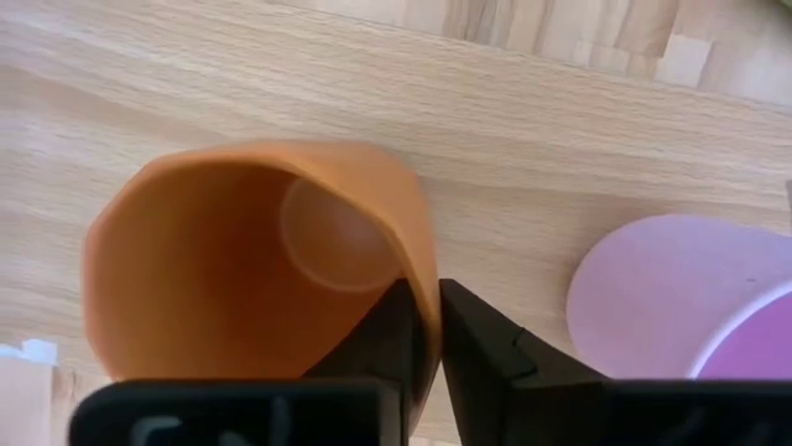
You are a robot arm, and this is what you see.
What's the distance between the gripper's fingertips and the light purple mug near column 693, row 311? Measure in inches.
Estimated at 2.9 inches.

